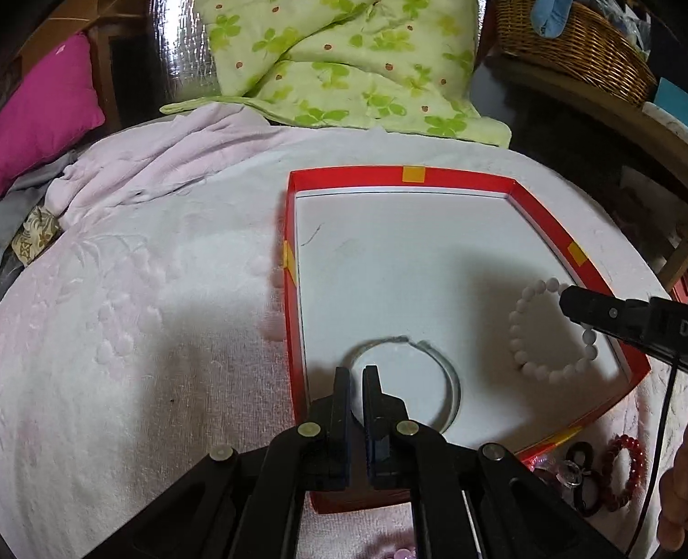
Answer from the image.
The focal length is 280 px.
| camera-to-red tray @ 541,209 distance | 25.0cm |
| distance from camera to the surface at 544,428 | 11.8cm |
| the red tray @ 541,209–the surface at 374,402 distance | 29.0cm |
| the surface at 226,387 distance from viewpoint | 14.5cm |
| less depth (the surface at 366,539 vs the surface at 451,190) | the surface at 366,539 |
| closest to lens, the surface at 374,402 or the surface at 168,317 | the surface at 374,402 |
